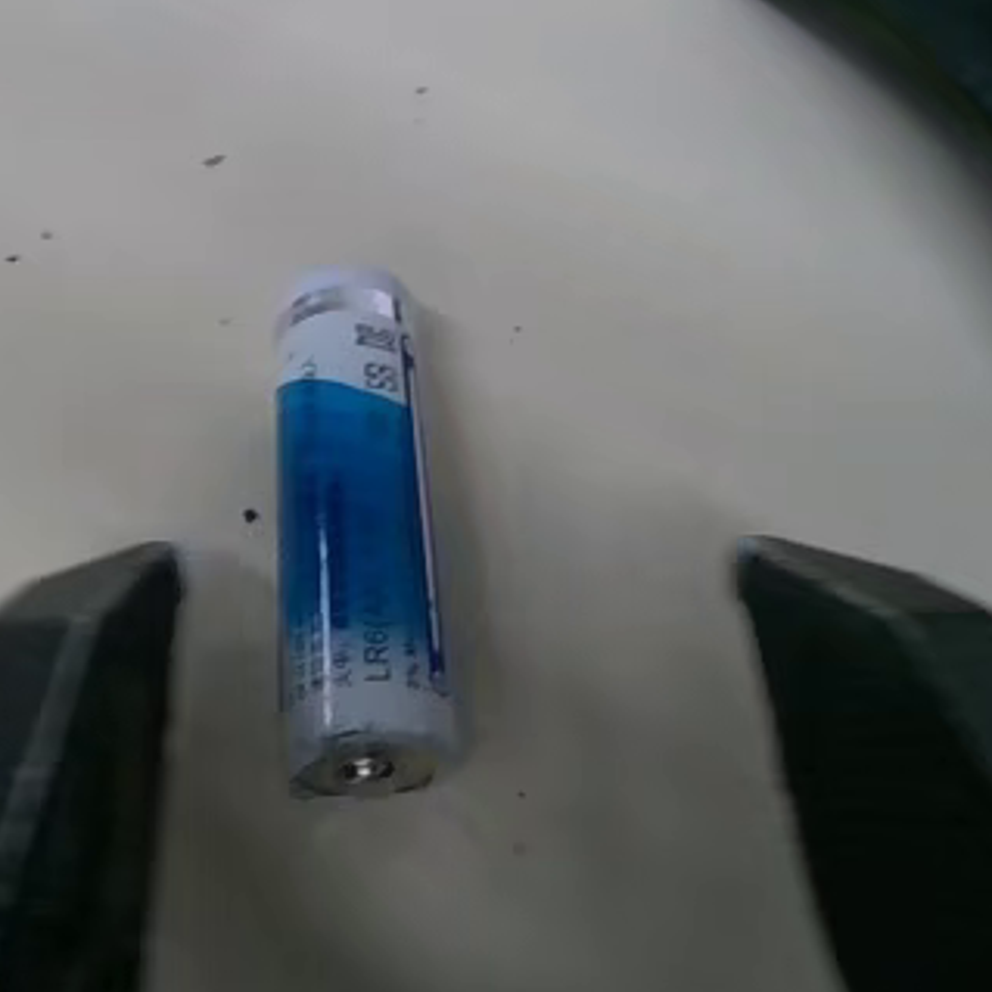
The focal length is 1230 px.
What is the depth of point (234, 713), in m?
0.10
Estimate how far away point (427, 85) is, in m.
0.15
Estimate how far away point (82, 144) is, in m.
0.15
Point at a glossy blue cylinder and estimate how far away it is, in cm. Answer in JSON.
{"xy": [362, 570], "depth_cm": 9.9}
